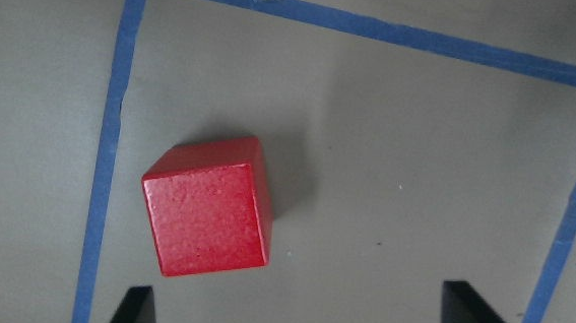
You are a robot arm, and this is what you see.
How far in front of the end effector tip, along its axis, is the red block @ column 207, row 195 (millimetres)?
43 millimetres

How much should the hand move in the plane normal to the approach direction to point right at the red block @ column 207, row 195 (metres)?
0.035 metres to the left, 0.024 metres up

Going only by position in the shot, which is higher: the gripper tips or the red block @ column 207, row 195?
the red block @ column 207, row 195

